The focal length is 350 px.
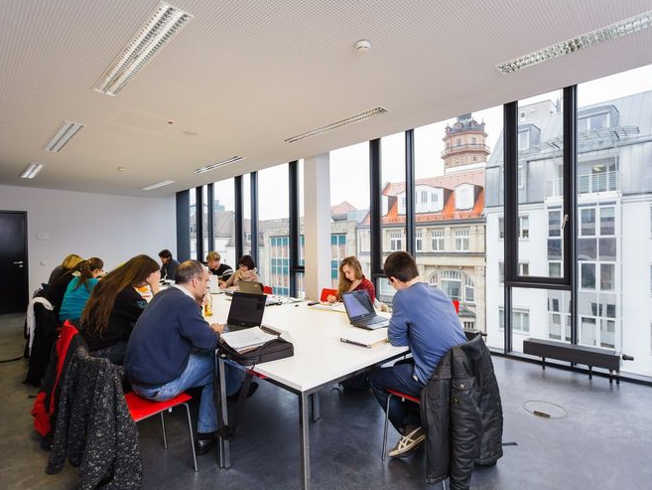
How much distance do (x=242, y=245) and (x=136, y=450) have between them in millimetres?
6045

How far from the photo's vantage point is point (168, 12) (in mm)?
2247

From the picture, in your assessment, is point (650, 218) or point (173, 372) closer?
point (173, 372)

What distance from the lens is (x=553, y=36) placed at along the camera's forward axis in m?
2.48

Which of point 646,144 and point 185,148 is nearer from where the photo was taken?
point 646,144

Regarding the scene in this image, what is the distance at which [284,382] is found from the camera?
5.79 feet

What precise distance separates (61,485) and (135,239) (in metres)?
8.02

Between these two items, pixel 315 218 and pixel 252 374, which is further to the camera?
pixel 315 218

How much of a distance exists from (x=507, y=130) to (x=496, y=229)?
1117 millimetres

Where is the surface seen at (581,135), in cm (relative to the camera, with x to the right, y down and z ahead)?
(260, -111, 357)

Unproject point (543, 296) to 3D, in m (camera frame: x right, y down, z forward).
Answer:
(2.39, 0.57, 3.85)

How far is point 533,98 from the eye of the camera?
3801mm

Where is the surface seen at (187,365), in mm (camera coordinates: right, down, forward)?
(-856, 740, 2193)

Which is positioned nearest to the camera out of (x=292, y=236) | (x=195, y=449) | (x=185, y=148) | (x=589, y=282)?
(x=195, y=449)

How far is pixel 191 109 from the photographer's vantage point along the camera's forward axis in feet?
12.1

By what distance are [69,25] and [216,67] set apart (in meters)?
0.94

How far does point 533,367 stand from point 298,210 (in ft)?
14.3

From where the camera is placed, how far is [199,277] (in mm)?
2332

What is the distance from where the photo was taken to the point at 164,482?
2066 mm

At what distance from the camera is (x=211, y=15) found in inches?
88.2

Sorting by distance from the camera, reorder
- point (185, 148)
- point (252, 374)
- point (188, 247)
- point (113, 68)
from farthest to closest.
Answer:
point (188, 247) > point (185, 148) > point (113, 68) > point (252, 374)

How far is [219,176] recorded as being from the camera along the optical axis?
7.26 meters

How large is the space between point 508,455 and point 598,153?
300 centimetres
